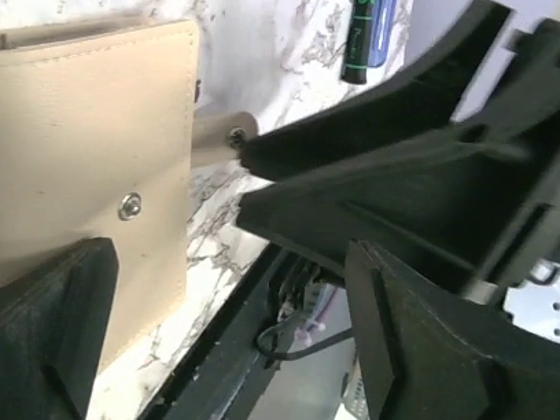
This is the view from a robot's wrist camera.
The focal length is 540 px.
Operator: depth of the surface at <306, 129>
In inches, please. Reply in plain English.
Robot: From the lens, the surface at <306, 129> is about 8.8 inches away.
Operator: Estimate the distance from the camera to the surface at <378, 10>. In inches, please. Reply in plain English.
Robot: From the lens, the surface at <378, 10> is about 15.7 inches away.
Operator: which of the surface at <225, 14> and the surface at <450, 315> does the camera see from farther away
Reply in plain English.
Robot: Between the surface at <225, 14> and the surface at <450, 315>, the object deeper in the scene is the surface at <225, 14>.
Operator: Which one's nearer, the surface at <552, 260> or the surface at <478, 331>? Reply in plain English.
Robot: The nearer to the camera, of the surface at <552, 260> and the surface at <478, 331>, is the surface at <478, 331>.
Operator: Range to the surface at <312, 383>? In inches, please. Reply in plain English.
Robot: In this image, the depth of the surface at <312, 383> is roughly 25.7 inches.
